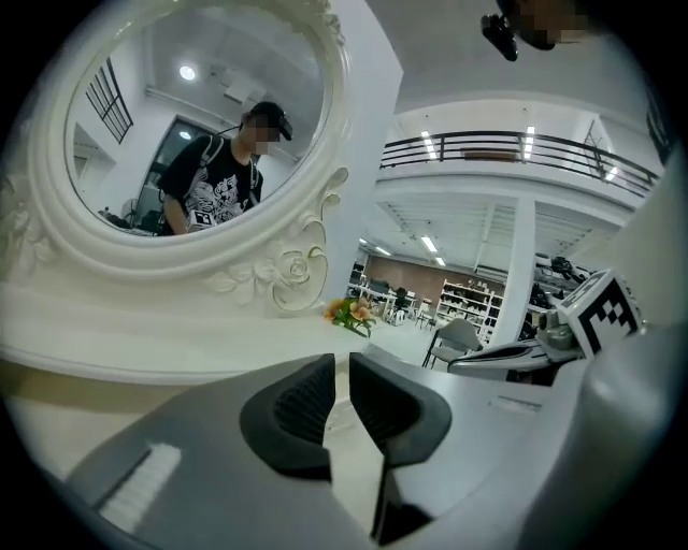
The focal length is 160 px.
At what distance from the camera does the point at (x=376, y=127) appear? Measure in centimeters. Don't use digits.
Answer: forty-one centimetres
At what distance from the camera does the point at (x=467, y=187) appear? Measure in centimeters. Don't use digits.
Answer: one hundred eighty-two centimetres
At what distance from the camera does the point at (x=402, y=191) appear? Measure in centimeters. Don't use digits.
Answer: two hundred forty-six centimetres
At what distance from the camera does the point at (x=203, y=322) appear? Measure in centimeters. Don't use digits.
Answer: eighteen centimetres
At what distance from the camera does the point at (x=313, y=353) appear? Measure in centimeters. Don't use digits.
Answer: twenty-one centimetres
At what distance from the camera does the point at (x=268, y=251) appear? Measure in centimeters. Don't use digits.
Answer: twenty-five centimetres
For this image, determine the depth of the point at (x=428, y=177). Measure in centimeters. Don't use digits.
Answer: two hundred nineteen centimetres
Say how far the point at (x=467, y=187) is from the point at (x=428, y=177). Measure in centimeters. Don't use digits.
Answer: sixty-two centimetres
